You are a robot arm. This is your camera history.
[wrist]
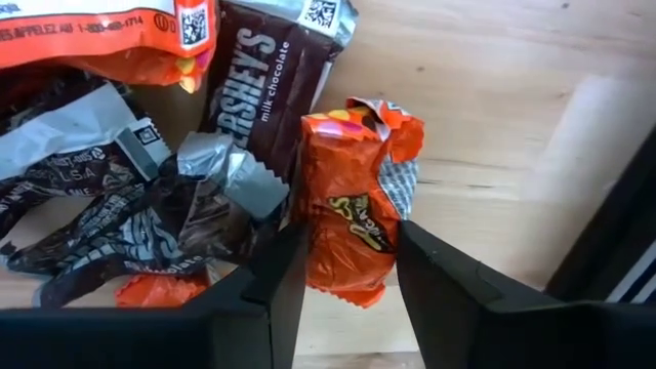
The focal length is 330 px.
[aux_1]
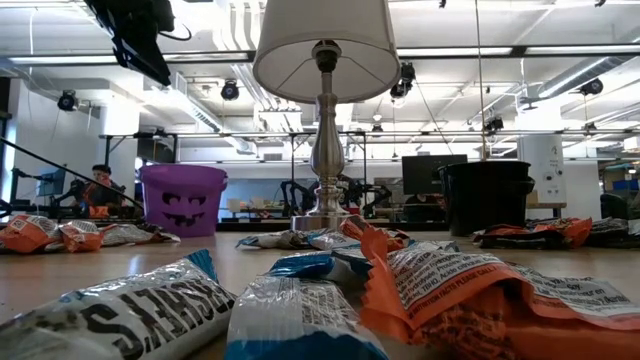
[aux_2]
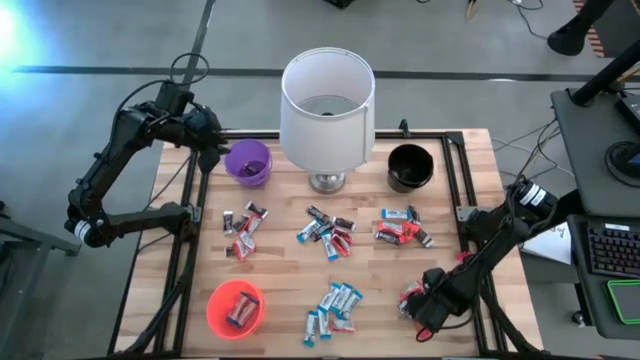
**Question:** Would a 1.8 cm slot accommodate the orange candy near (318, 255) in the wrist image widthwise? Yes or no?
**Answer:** No

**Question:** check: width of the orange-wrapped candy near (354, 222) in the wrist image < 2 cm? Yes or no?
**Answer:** No

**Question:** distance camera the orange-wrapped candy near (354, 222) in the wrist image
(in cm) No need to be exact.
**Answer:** 9 cm from the camera.

